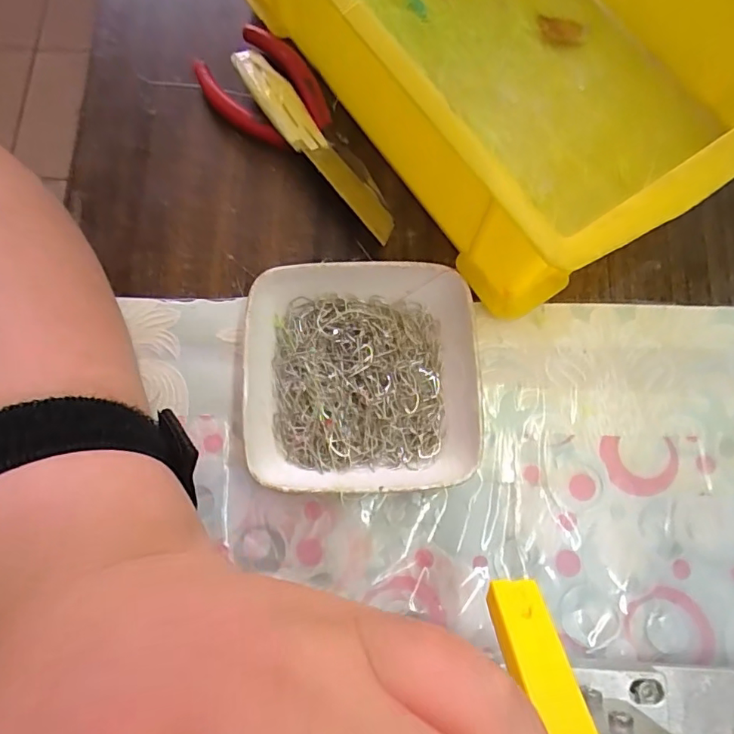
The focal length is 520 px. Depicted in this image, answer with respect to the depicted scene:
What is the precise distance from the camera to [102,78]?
270mm

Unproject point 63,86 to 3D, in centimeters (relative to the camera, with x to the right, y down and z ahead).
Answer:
(-66.8, -61.7, 115.2)

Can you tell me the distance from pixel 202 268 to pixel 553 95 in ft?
0.658

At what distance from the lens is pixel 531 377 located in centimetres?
24.1

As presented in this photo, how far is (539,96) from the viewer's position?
0.273 meters

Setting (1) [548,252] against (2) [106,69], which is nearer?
(1) [548,252]

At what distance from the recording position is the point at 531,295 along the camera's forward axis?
0.776ft

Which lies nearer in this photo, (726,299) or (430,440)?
(430,440)

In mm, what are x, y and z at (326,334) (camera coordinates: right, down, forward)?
(-18, -14, 228)

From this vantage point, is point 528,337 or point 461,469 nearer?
point 461,469

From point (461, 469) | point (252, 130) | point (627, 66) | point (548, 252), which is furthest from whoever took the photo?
point (627, 66)

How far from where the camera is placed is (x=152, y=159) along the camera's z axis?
263 millimetres

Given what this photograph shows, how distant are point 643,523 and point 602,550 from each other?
0.022m

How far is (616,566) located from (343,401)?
0.136 metres

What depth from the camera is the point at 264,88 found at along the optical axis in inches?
10.04

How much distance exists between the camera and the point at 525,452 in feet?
0.764

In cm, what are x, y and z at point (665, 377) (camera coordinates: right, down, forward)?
(13.9, 0.5, 24.3)

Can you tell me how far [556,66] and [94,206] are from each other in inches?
9.81

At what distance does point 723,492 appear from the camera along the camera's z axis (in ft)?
0.755

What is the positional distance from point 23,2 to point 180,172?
3.966 ft

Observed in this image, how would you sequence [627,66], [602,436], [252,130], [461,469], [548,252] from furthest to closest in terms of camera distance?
[627,66]
[252,130]
[602,436]
[461,469]
[548,252]

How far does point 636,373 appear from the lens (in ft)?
0.797

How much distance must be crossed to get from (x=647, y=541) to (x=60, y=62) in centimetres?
137.4
